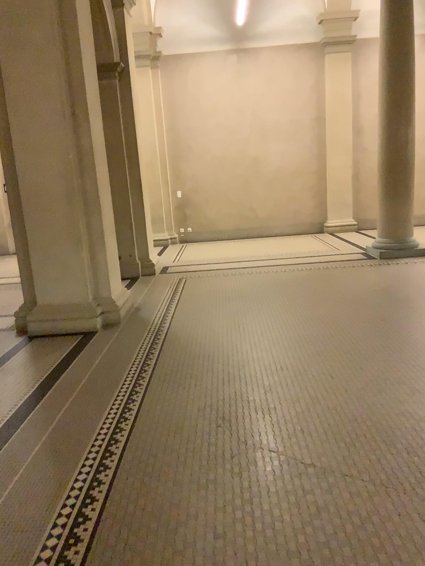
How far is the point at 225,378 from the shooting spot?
3.35 meters

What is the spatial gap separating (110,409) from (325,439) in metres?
1.34

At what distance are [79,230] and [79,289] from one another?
2.01 ft

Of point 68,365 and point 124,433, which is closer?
point 124,433

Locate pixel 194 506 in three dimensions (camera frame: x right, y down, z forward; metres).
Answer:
(-0.07, 0.99, 2.04)

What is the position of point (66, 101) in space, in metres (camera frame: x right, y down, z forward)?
(-1.40, -1.69, 4.53)

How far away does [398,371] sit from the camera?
10.6ft

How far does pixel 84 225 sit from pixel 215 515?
348cm

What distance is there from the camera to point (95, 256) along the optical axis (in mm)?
4879

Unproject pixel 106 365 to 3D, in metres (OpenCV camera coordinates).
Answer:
(-0.84, 0.70, 3.74)

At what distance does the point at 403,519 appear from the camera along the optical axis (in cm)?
188

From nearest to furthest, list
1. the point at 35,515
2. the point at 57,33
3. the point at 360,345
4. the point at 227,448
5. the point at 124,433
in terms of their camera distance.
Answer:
the point at 35,515 → the point at 227,448 → the point at 124,433 → the point at 360,345 → the point at 57,33

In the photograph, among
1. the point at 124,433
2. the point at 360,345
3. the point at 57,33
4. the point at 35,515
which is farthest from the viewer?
the point at 57,33

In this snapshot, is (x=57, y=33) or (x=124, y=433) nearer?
(x=124, y=433)

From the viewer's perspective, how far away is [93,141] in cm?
470

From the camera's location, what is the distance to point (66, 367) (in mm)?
3768

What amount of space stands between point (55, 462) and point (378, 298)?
142 inches

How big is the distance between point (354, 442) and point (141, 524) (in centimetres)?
114

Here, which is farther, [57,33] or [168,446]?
[57,33]

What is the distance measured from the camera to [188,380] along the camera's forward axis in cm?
335

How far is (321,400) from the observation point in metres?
2.91

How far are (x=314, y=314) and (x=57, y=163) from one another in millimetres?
2917

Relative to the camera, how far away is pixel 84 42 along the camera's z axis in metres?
4.52
